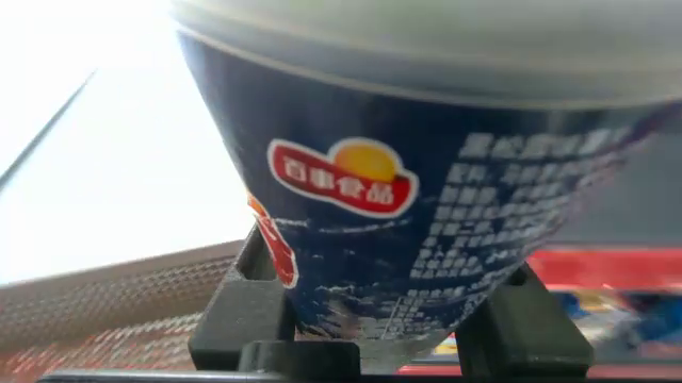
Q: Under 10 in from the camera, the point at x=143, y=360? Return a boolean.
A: false
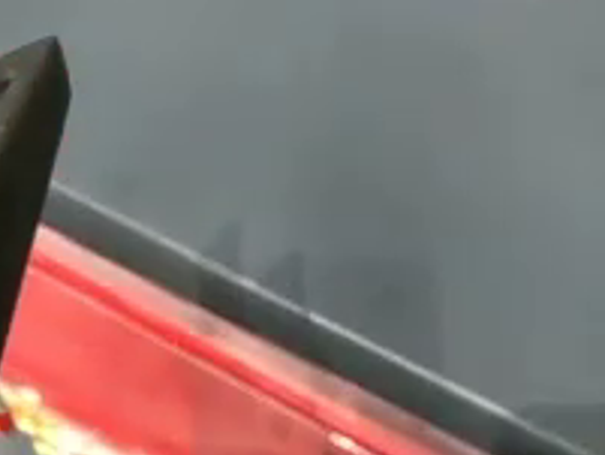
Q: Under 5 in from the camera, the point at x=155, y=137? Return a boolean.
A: false
